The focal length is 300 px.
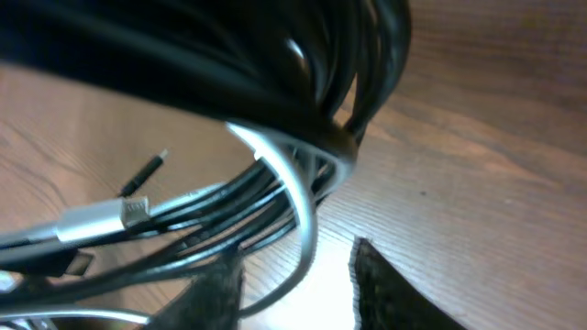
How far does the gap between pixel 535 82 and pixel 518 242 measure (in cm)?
10.7

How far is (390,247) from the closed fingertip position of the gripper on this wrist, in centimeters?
16.4

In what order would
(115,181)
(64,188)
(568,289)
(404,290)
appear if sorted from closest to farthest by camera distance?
(404,290)
(568,289)
(115,181)
(64,188)

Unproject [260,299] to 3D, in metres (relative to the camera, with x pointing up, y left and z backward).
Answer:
(-0.133, 0.029, -0.291)

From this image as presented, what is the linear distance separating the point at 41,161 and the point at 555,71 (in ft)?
2.372

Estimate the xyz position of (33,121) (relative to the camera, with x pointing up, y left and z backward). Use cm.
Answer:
(8.2, 49.8, -57.1)

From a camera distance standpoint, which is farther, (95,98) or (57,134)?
(57,134)

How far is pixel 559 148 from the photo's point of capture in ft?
0.618

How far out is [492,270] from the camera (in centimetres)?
20.1

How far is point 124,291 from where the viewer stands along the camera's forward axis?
39.7 centimetres

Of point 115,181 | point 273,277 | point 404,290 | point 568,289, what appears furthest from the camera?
point 115,181

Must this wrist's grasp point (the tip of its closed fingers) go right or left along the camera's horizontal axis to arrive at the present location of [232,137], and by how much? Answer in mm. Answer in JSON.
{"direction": "left", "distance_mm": 62}

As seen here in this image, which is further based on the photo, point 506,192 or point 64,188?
point 64,188

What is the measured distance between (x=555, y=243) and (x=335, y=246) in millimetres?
149

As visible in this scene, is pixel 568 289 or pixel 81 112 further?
pixel 81 112

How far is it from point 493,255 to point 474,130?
8.7 cm

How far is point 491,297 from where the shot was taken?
0.201 meters

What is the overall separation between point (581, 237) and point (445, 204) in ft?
0.249

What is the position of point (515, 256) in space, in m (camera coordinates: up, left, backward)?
(-0.062, -0.149, -0.196)

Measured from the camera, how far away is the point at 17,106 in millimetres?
609

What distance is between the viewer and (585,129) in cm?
18.3

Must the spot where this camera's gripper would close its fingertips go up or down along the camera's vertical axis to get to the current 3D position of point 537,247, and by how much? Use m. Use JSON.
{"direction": "down", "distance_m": 0.020}

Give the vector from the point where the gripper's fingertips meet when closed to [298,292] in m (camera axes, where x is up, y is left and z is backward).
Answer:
(-0.084, -0.007, -0.177)

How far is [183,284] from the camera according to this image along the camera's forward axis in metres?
0.344

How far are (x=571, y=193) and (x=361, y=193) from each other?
133 mm

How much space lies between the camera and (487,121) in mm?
208

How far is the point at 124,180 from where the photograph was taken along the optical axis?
41.3 centimetres
